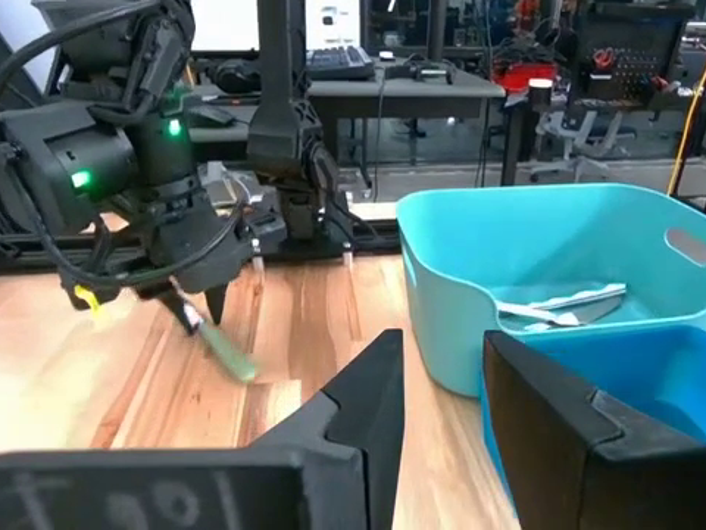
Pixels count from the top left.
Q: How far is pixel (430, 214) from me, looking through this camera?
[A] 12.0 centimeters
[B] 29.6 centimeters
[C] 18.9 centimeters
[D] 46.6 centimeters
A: [D] 46.6 centimeters
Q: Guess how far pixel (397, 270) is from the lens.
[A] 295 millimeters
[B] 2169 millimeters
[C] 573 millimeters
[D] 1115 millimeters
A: [C] 573 millimeters
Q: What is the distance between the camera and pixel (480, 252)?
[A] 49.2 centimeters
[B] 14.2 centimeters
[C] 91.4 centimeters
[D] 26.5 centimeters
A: [A] 49.2 centimeters
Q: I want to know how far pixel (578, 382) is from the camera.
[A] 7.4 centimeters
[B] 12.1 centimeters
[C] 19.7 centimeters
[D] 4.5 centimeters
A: [A] 7.4 centimeters
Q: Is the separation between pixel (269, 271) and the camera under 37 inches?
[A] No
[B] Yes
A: [B] Yes
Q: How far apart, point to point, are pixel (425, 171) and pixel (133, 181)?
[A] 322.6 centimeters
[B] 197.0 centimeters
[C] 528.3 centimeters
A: [A] 322.6 centimeters
